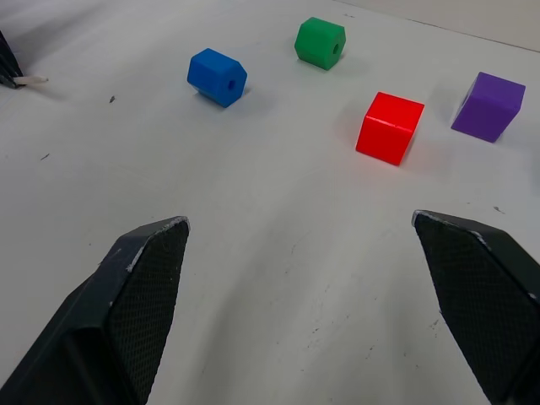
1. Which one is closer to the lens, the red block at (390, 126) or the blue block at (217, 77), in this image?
the red block
